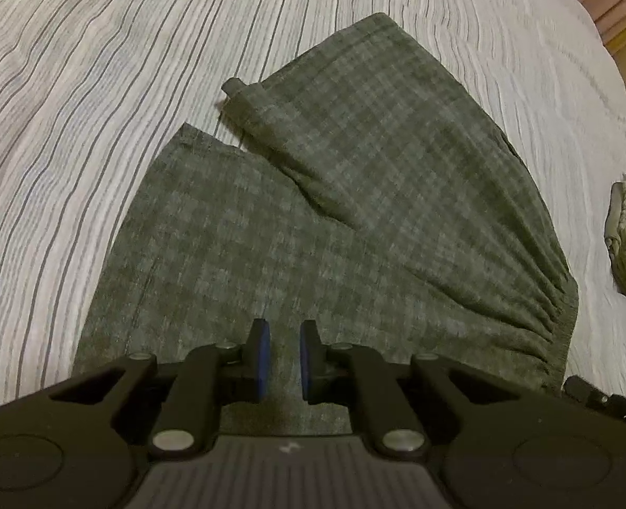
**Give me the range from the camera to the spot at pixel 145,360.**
approximately 8.8 centimeters

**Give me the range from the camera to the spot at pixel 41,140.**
approximately 19.2 centimeters

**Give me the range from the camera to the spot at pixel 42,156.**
approximately 19.0 centimeters

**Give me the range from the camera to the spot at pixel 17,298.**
approximately 16.6 centimeters

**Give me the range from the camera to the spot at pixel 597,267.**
approximately 44.8 centimeters

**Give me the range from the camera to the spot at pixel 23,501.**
approximately 3.6 centimeters

